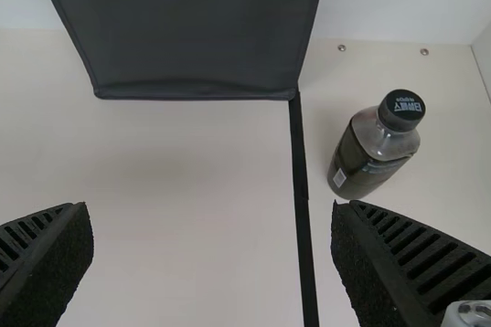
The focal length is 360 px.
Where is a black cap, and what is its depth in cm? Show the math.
Position in the image: (402, 109)
Endpoints: (384, 99), (419, 122)
Apparent size = √((419 − 384)² + (122 − 99)²) = 42 px
Actual size ≈ 3.9 cm
Distance from the camera = focal length × actual size ÷ apparent size = 360 × 3.9 ÷ 42 = 33.4 cm
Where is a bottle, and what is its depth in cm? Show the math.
Position in the image: (379, 141)
Endpoints: (352, 118), (398, 167)
Apparent size = √((398 − 352)² + (167 − 118)²) = 67 px
Actual size ≈ 7.2 cm
Distance from the camera = focal length × actual size ÷ apparent size = 360 × 7.2 ÷ 67 = 38.7 cm
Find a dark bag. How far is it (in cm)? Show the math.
Position in the image: (158, 34)
Endpoints: (69, 34), (309, 34)
Apparent size = 309 − 69 = 240 px
Actual size ≈ 28.9 cm
Distance from the camera = focal length × actual size ÷ apparent size = 360 × 28.9 ÷ 240 = 43.4 cm
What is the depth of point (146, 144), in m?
0.497
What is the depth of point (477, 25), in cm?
57.3
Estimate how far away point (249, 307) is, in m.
0.412
